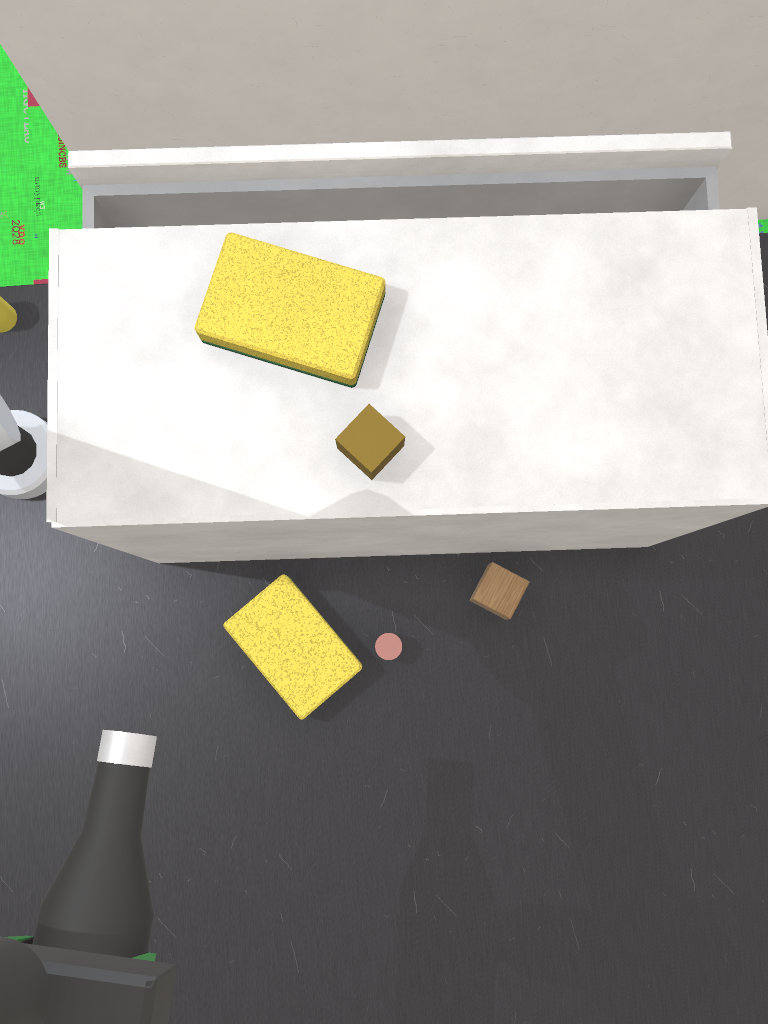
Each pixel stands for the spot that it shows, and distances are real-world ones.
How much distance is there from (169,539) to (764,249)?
64.6 cm

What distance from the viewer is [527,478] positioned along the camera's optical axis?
62.8 cm

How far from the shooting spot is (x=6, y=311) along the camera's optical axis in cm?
92.6

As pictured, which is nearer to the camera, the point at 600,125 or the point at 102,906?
the point at 102,906

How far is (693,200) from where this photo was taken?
718mm

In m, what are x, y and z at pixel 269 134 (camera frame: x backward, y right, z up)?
(-1.379, -0.160, 0.527)

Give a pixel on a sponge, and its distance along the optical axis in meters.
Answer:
(293, 646), 0.875 meters

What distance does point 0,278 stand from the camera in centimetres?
179.3

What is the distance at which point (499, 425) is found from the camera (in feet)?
2.073

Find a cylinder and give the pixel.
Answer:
[388,646]

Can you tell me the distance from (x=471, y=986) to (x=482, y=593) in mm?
349

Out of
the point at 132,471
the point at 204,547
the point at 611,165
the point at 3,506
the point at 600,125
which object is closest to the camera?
the point at 132,471

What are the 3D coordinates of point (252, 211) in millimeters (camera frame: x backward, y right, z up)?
(-720, -96, 219)

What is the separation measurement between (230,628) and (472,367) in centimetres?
36.6

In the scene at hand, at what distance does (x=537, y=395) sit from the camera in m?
0.634

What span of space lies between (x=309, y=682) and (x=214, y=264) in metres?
0.389

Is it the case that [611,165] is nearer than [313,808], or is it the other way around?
[611,165]

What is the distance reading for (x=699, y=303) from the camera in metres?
0.643

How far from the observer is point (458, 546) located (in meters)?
0.855
